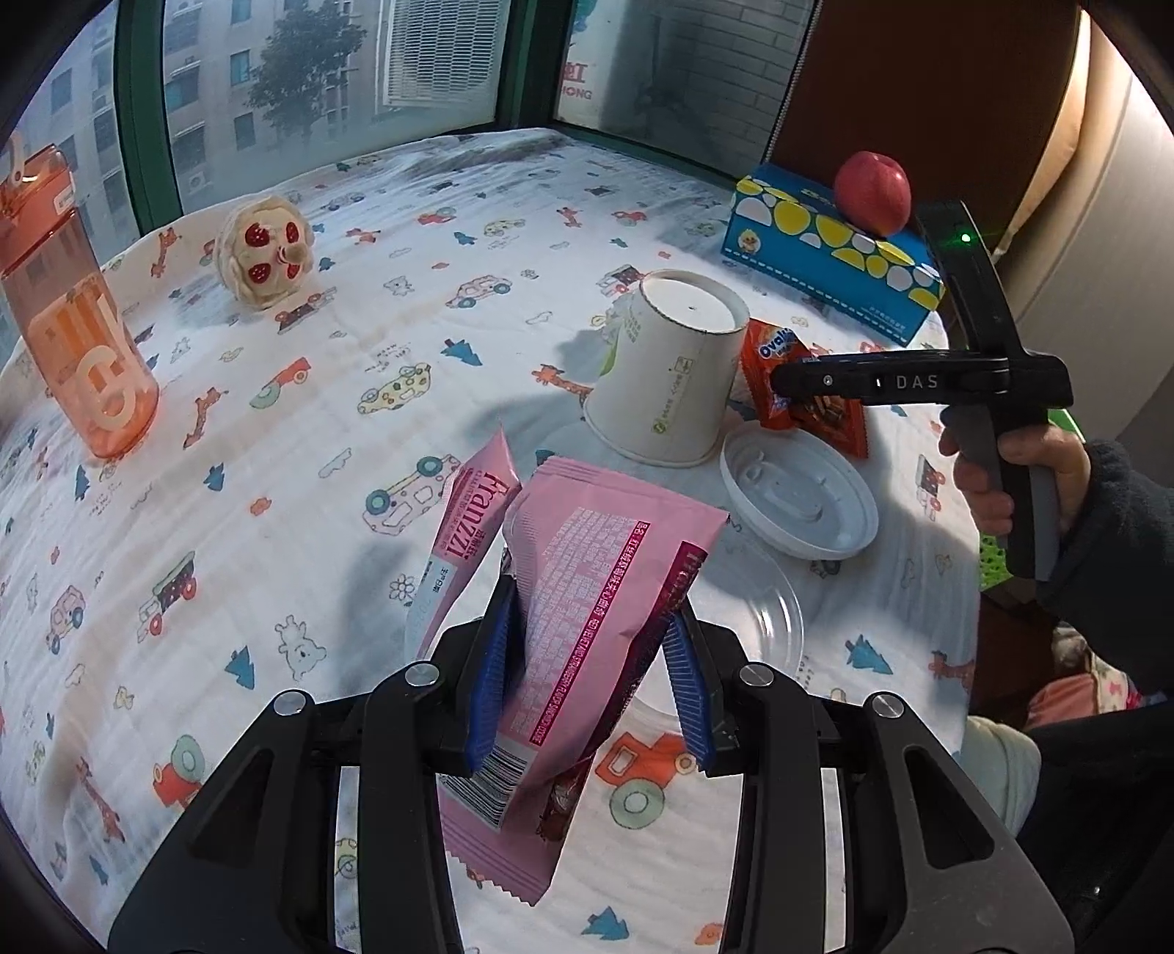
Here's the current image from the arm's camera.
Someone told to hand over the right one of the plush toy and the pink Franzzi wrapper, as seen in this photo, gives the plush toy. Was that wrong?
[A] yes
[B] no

[A]

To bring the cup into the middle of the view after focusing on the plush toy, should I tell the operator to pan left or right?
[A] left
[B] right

[B]

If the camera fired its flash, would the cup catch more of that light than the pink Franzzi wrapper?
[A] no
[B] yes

[A]

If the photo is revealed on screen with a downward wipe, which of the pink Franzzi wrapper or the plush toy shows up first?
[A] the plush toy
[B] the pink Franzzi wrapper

[A]

